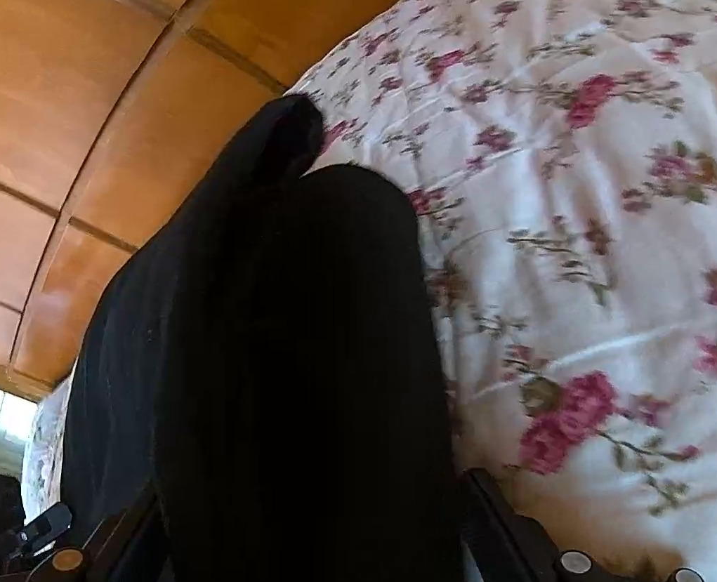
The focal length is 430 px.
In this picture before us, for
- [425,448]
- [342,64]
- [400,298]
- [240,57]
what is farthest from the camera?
[240,57]

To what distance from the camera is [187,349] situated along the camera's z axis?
9.3 centimetres

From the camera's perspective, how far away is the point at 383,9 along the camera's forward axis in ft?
1.29

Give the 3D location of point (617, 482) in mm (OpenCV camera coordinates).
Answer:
(64, 43, 83)

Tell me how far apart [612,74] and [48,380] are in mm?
1418

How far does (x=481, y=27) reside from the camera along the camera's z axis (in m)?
0.22

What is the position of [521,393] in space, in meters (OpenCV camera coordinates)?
(0.047, 0.028, 0.115)

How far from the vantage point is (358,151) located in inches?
9.79

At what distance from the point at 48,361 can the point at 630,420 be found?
4.154 ft

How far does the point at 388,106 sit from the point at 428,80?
0.03 meters

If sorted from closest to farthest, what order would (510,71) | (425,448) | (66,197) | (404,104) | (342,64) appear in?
(425,448), (510,71), (404,104), (342,64), (66,197)

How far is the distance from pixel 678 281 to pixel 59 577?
6.23 inches

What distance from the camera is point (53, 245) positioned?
0.63m

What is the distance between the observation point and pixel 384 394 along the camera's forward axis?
11.2cm

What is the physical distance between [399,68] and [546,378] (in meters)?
0.23

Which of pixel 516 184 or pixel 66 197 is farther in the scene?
pixel 66 197

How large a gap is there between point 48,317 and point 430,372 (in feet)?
3.27

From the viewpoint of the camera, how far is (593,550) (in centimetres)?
7.8

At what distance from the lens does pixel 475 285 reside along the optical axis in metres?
0.15

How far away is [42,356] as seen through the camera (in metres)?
0.94

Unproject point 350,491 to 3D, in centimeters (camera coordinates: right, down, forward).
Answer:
(-0.1, 5.0, 10.0)

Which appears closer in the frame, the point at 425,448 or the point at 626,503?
the point at 626,503
